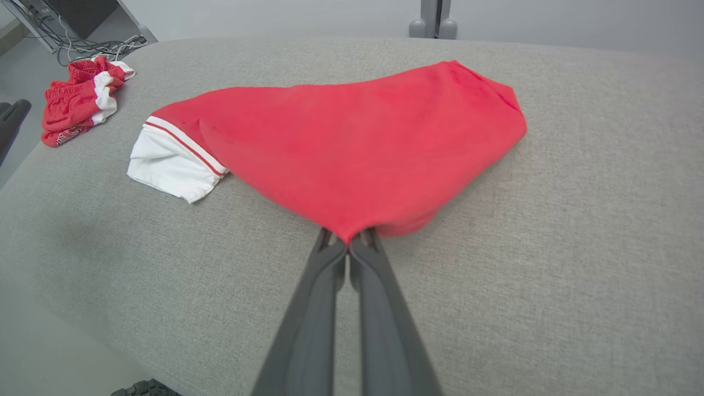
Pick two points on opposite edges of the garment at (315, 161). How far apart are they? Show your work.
Actual span ≈ 42.2 cm
Endpoints: (142, 182), (522, 136)
Apparent span = √((522 - 142)² + (182 - 136)²) = 383 px
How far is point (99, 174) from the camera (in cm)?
35.9
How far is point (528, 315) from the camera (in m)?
0.196
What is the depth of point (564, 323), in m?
0.190
